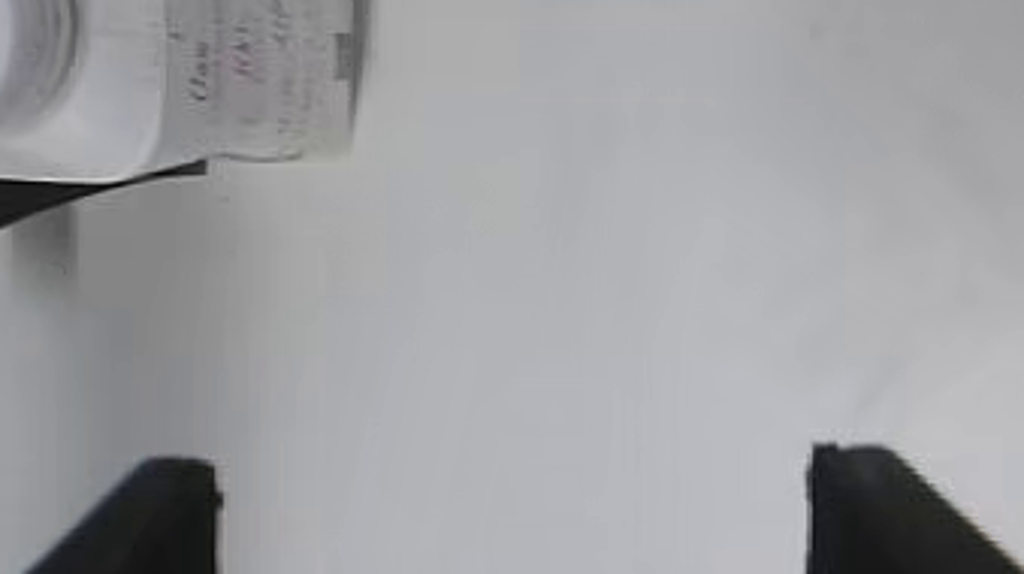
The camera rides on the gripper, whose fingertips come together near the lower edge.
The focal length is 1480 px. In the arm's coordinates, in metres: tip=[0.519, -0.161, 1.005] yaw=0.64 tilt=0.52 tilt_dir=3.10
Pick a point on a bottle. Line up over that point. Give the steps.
Bottle: pixel (143, 37)
Where the gripper would land: (905, 266)
Offset right in the image ≈ -0.134 m
Offset up in the image ≈ 0.049 m
Image right, in the arm's axes = (cos(yaw), sin(yaw)) = (cos(0.64), sin(0.64)) = (0.802, 0.597)
Image up, in the arm's axes = (-sin(yaw), cos(yaw)) = (-0.597, 0.802)
Move = offset right × image right + offset up × image up = -0.134 × (0.802, 0.597) + 0.049 × (-0.597, 0.802) = (-0.137, -0.041) m
New position = tip + move = (0.519, -0.161) + (-0.137, -0.041) = (0.382, -0.202) m
Length of the move = √((-0.137)² + (-0.041)²) = 0.143 m
Lined up before the move (within 0.02 m)? 0.143 ≥ 0.02, so no
